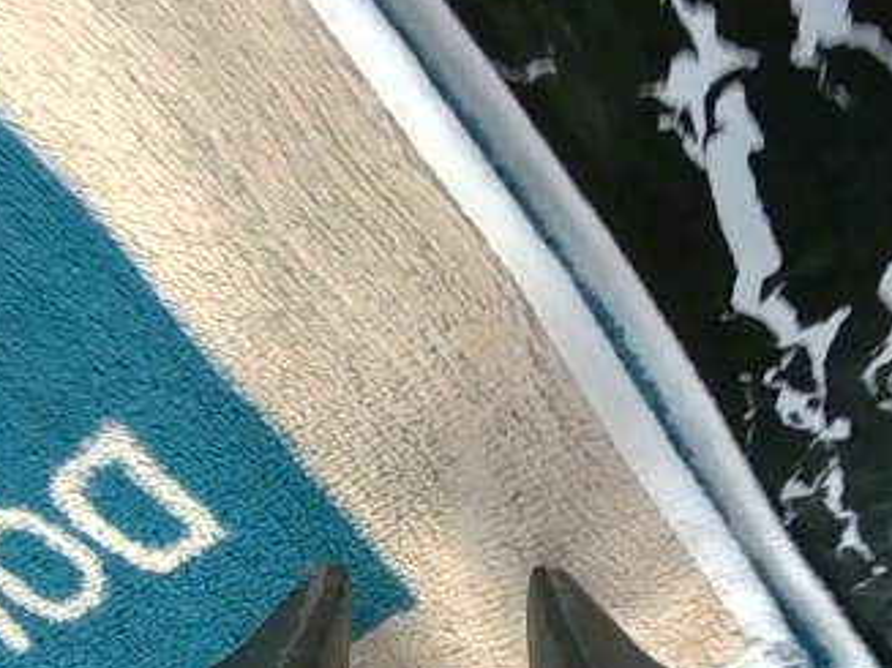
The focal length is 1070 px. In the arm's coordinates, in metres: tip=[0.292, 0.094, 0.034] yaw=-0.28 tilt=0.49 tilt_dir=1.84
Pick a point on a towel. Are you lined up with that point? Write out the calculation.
Towel: at (31, 295)
Where the gripper would land: (469, 533)
Offset right in the image ≈ -0.068 m
Offset up in the image ≈ 0.034 m
Image right, in the arm's axes = (cos(yaw), sin(yaw)) = (cos(-0.28), sin(-0.28)) = (0.961, -0.276)
Image up, in the arm's axes = (-sin(yaw), cos(yaw)) = (0.276, 0.961)
Move = offset right * image right + offset up * image up = -0.068 * (0.961, -0.276) + 0.034 * (0.276, 0.961) = (-0.056, 0.051) m
Goal = tip + move = (0.292, 0.094) + (-0.056, 0.051) = (0.236, 0.145) m
Length of the move = sqrt((-0.056)^2 + 0.051^2) = 0.076 m
Lined up (within 0.02 m)? 0.076 >= 0.02, so no
